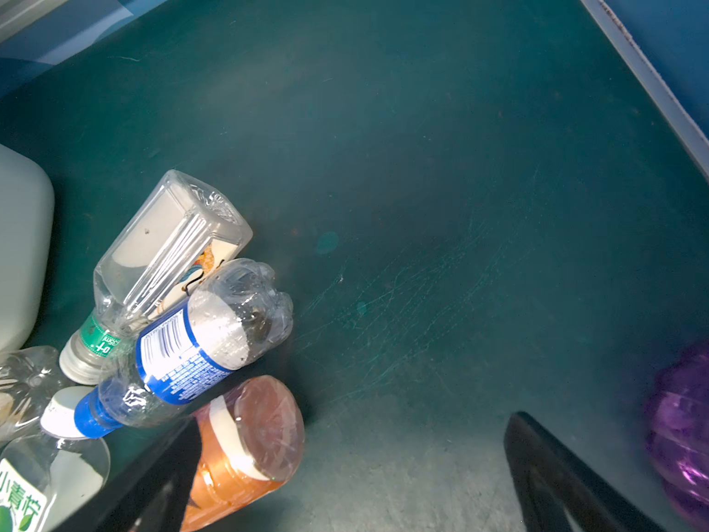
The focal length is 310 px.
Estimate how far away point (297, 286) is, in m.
0.23
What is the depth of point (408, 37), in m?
0.26
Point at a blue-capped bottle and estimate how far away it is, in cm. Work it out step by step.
Location: (232, 321)
Edges: (156, 321), (204, 391)
Size in the image = sqrt((204 - 156)^2 + (391 - 321)^2) = 85 px
Actual size: about 5.1 cm
Distance = focal length * actual size / size in the image = 310 * 5.1 / 85 = 18.6 cm
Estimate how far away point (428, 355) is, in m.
0.20
